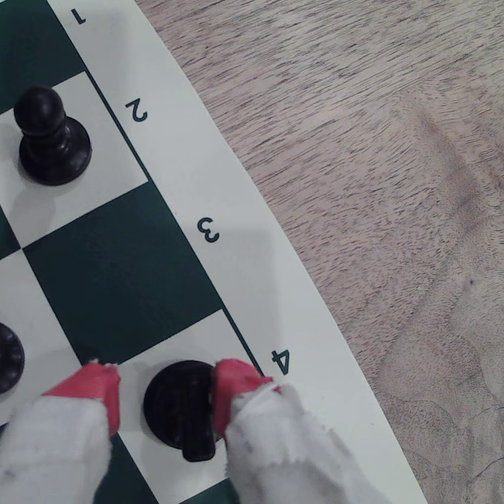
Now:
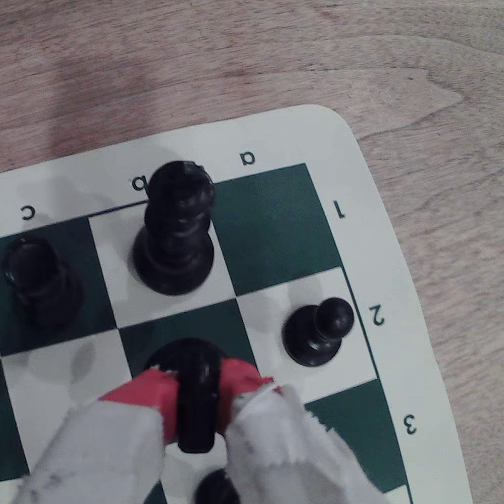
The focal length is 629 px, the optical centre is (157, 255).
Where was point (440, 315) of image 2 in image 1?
[228, 95]
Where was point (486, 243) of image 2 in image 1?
[282, 9]
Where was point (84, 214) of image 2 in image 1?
out of view
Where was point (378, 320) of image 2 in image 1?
[141, 117]
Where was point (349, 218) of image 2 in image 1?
[90, 21]
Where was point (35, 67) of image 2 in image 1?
out of view
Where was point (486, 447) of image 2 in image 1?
[341, 247]
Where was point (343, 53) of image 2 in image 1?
out of view
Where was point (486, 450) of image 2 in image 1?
[342, 251]
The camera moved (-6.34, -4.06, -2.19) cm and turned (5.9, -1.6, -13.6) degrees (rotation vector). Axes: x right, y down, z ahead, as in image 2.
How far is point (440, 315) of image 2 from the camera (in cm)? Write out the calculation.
Match in image 1: (228, 95)
Lens distortion: too large to triangulate
Depth by eye: about 19.1 cm
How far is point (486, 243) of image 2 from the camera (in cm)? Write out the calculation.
Match in image 1: (282, 9)
Lens distortion: too large to triangulate
Depth by eye: about 19.9 cm
